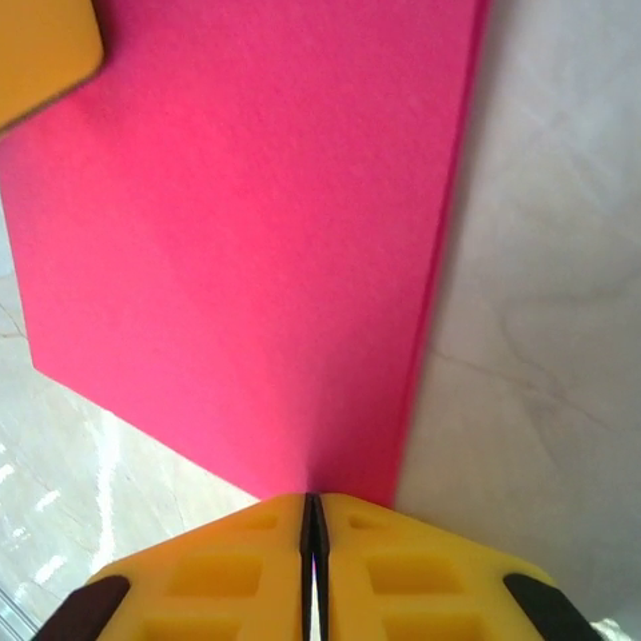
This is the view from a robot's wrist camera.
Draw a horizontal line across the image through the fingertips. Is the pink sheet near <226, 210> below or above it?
above
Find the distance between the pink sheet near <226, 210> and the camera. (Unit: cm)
about 7.7 cm
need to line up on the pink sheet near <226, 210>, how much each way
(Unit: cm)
1.3 cm to the left, 5.3 cm up
